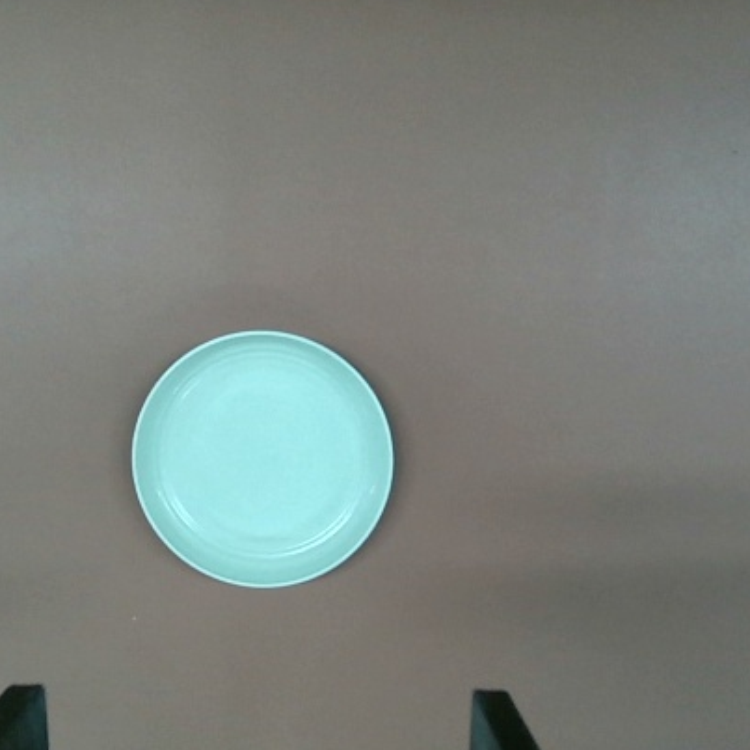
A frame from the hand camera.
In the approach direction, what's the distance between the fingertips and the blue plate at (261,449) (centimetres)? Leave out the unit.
40.7
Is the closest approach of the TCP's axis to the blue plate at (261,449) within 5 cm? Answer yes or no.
yes
